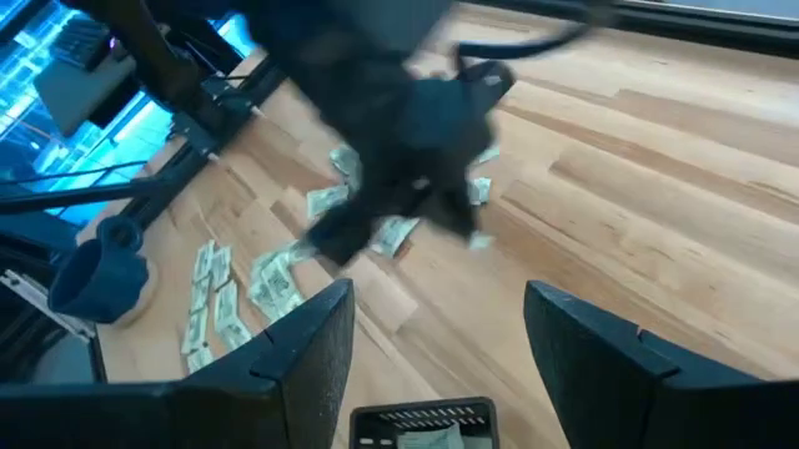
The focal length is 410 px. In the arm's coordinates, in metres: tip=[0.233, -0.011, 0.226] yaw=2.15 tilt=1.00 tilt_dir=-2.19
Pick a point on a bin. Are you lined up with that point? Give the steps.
Bin: at (425, 424)
Going straight down, the gripper lands at: (587, 403)
Error right in the picture: about -0.115 m
Error up in the picture: about -0.012 m
Picture right, in the arm's axes = (cos(yaw), sin(yaw)) = (cos(2.15), sin(2.15)) = (-0.547, 0.837)
Picture up, in the arm's axes = (-sin(yaw), cos(yaw)) = (-0.837, -0.547)
Move = error right * picture right + error up * picture up = -0.115 * (-0.547, 0.837) + (-0.012) * (-0.837, -0.547) = (0.073, -0.090) m
New position = tip + move = (0.233, -0.011) + (0.073, -0.090) = (0.306, -0.101) m
Length of the move = sqrt(0.073^2 + (-0.090)^2) = 0.116 m
Lined up (within 0.02 m)? 0.116 >= 0.02, so no
